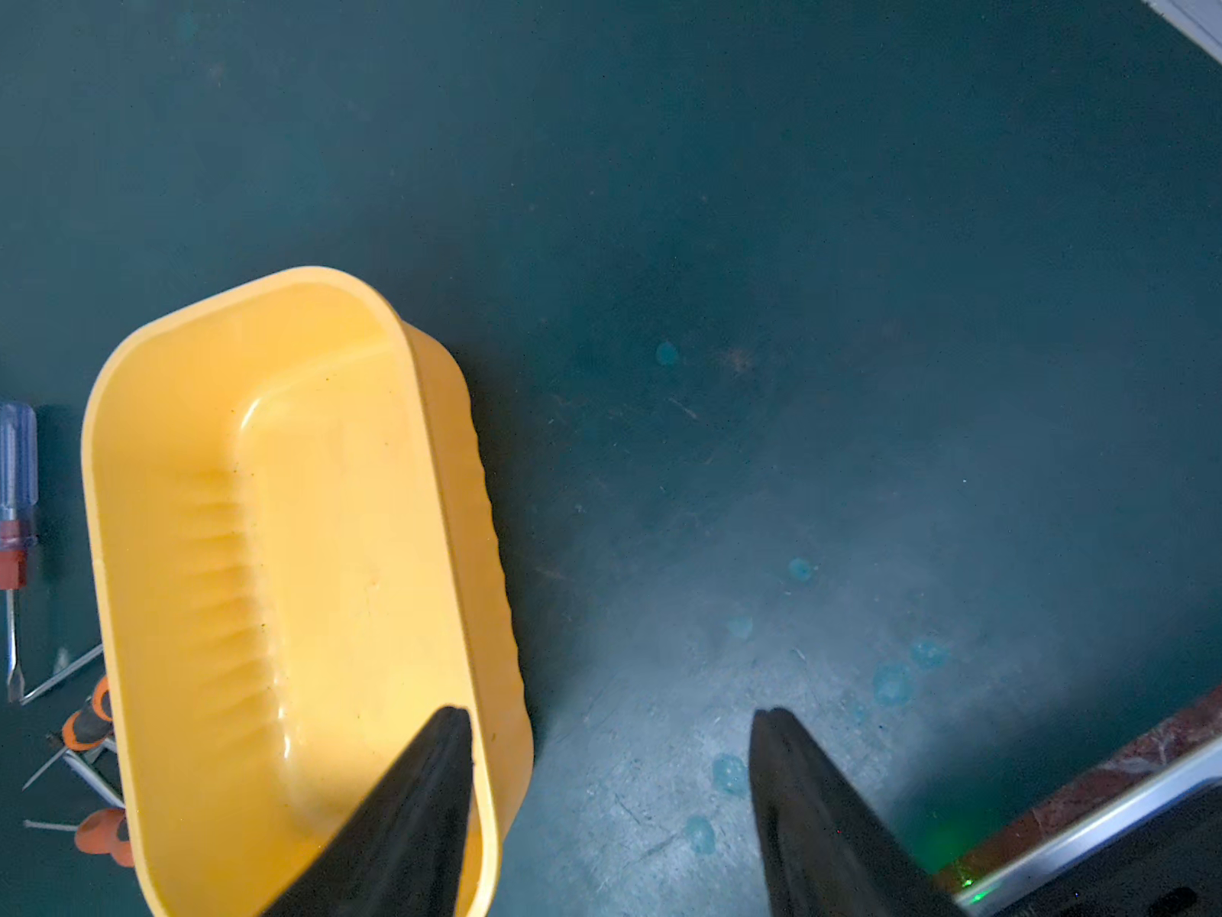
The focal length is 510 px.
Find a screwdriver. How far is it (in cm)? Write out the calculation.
Pixel: (6, 415)
Edge pixels: (9, 401), (15, 702)
Span in pixels = sqrt((15 - 9)^2 + (702 - 401)^2) = 301 px
True span ≈ 17.8 cm
Distance from the camera = focal length * true span / span in pixels = 510 * 17.8 / 301 = 30.2 cm
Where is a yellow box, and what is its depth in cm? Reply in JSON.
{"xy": [302, 597], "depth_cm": 27.2}
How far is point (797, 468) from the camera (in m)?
0.22
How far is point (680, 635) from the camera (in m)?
0.23
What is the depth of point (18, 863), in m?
0.32
